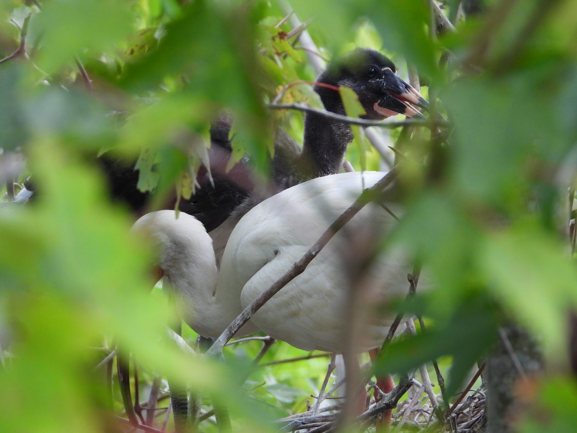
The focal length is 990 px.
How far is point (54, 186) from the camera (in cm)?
87.1
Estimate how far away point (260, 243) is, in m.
1.64
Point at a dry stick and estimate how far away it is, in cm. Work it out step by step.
Position in the image: (300, 262)
Endpoints: (208, 354), (397, 169)
Size in pixels = sqrt((397 - 208)^2 + (354 - 169)^2) = 264 px
True size ≈ 33.0 cm
Distance = focal length * true size / size in pixels = 990 * 33.0 / 264 = 123.8 cm
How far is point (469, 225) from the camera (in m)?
0.89
